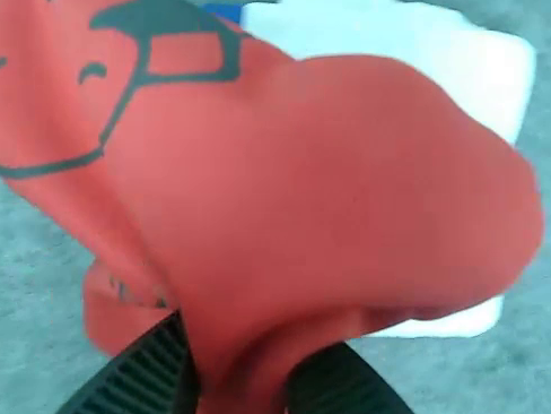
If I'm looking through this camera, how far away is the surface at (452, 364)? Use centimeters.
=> 30.9 cm
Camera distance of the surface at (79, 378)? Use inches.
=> 10.7 in
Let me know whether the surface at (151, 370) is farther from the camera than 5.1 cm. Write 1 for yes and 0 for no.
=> 1
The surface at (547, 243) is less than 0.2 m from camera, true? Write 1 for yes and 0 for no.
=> 0
